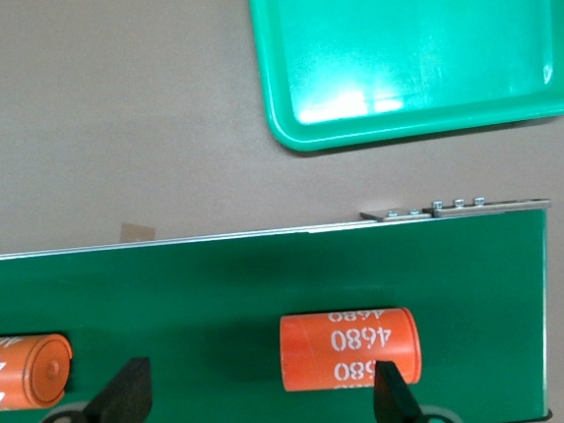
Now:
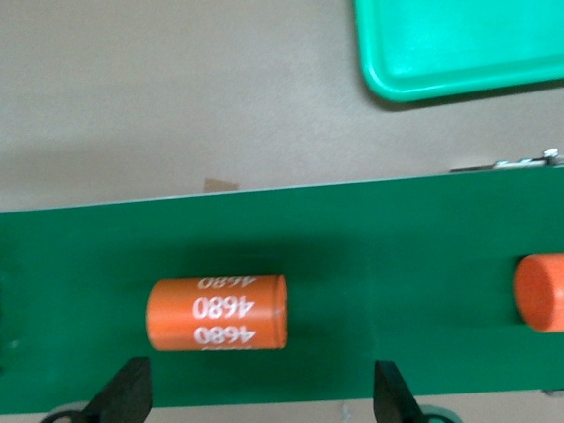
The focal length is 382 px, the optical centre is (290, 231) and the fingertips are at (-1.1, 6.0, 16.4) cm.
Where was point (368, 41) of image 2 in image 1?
[271, 94]
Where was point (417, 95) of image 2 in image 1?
[322, 145]
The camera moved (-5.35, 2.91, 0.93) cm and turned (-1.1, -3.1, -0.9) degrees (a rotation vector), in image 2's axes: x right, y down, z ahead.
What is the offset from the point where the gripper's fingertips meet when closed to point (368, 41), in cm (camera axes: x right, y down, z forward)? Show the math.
Match in image 1: (271, 94)
Lens distortion: small
Corrected for the turn = (271, 94) rotated by (1.1, 3.1, 0.9) degrees = (294, 86)
Disparity in x = 294 - 368 = -74 px
Pixels from centre = 294 - 290 = 4 px
Depth = (focal length · move right - pixels from centre · move ahead) / disparity = (382 · (-5.35) - 4 · 0.93) / (-74) = (-2043.7 - 3.72) / (-74) = -2047.42 / (-74) = 27.7 cm
Right of the camera ≈ 5.7 cm
Down from the camera ≈ -14.0 cm
From the fingertips = (right, down, depth) - fingertips = (5.7, -14.0, 27.7) - (-1.1, 6.0, 16.4) = (6.8, -20.0, 11.3) cm
Is that point where the fingertips would close? no
